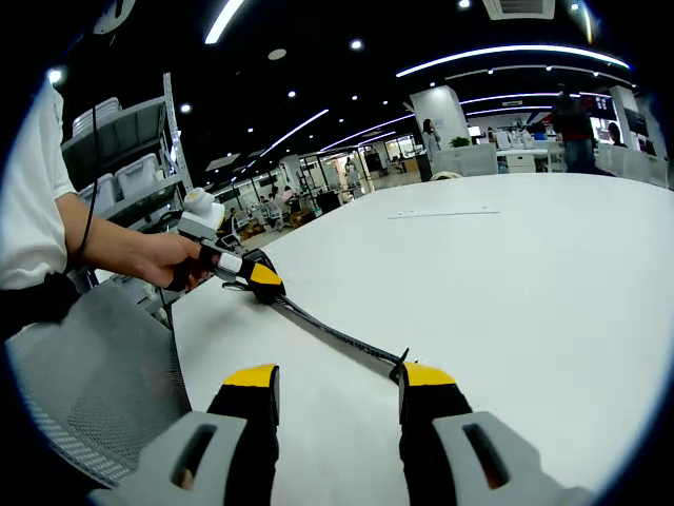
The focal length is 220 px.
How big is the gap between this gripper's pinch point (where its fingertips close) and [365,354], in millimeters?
68

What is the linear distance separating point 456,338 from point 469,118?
7237 millimetres

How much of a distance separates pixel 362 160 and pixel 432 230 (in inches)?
212.21

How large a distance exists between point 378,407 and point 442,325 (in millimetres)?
97

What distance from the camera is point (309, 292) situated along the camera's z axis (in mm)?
340

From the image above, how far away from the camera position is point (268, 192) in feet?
17.970

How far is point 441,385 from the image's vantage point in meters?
0.078

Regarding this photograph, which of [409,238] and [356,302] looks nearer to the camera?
[356,302]

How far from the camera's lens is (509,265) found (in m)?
0.220

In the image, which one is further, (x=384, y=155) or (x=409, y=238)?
(x=384, y=155)

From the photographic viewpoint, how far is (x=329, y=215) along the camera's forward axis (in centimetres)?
94.4

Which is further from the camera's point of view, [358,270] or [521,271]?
[358,270]

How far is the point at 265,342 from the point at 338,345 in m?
0.099

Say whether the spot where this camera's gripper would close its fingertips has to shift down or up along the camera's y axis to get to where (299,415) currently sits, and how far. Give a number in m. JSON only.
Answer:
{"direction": "down", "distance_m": 0.059}

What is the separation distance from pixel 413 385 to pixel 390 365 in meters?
0.091

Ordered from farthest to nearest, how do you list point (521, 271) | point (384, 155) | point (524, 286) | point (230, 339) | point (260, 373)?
1. point (384, 155)
2. point (230, 339)
3. point (521, 271)
4. point (524, 286)
5. point (260, 373)

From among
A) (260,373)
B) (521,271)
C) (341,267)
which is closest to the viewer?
(260,373)

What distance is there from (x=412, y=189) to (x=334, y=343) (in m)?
0.874

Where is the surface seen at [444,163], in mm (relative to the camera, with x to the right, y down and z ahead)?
(621, -573, 1130)

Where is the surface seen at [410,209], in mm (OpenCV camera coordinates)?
(203, -149, 615)

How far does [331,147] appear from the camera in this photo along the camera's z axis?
5299 mm

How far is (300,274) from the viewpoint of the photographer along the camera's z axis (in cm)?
42.0

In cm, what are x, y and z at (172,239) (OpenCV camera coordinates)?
(-23.4, -2.9, 24.6)

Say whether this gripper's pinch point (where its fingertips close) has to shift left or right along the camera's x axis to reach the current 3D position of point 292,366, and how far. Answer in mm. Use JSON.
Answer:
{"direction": "left", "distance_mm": 51}

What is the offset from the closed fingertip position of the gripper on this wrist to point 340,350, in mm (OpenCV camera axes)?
(-3, 25, 77)

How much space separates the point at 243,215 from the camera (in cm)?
525.6

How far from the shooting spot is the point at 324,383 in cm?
16.9
